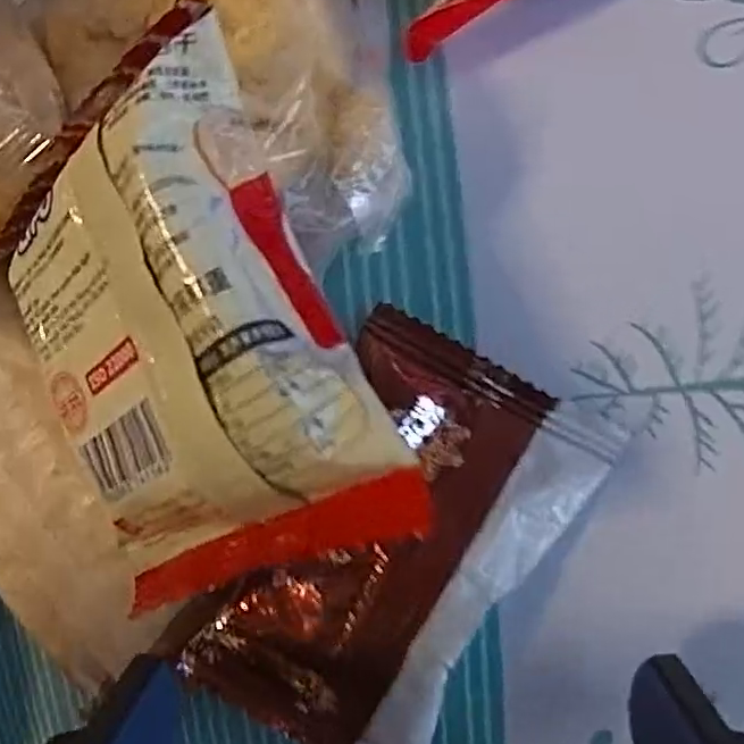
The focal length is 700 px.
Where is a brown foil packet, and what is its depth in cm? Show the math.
Location: (304, 645)
Edges: (279, 728), (499, 368)
Size in pixels = √((499 − 279)² + (728 − 368)²) = 422 px
Physical size ≈ 9.0 cm
Depth = focal length × physical size / size in pixels = 700 × 9.0 / 422 = 14.9 cm
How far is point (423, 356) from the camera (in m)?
0.138
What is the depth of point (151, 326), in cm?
10.9
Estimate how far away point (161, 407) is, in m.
0.114
